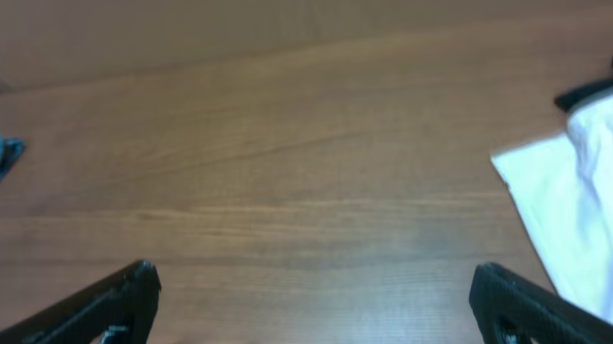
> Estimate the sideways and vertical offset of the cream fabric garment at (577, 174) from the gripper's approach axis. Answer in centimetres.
29.0 centimeters right, then 10.1 centimeters down
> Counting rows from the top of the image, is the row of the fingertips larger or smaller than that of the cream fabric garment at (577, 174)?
larger
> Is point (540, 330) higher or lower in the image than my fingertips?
lower
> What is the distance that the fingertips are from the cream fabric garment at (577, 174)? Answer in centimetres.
approx. 40.1 centimeters
